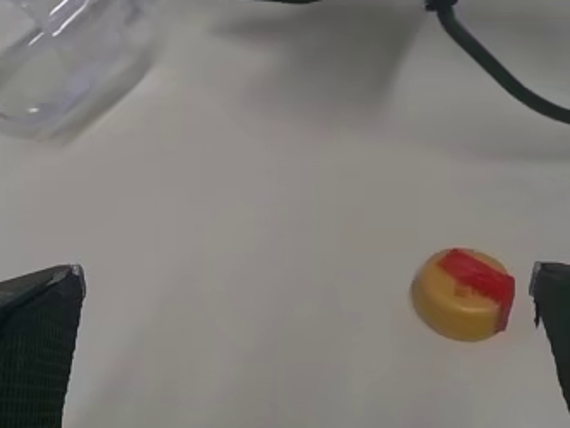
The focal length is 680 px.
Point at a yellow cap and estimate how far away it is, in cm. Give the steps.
Location: (462, 293)
Opposite edges: (412, 295), (512, 295)
Span in pixels = 512 - 412 = 100 px
Physical span ≈ 3.1 cm
Depth = focal length · physical span / span in pixels = 680 · 3.1 / 100 = 21.1 cm
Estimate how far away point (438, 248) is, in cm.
24.1
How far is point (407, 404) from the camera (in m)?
0.199
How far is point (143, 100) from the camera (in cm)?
30.7
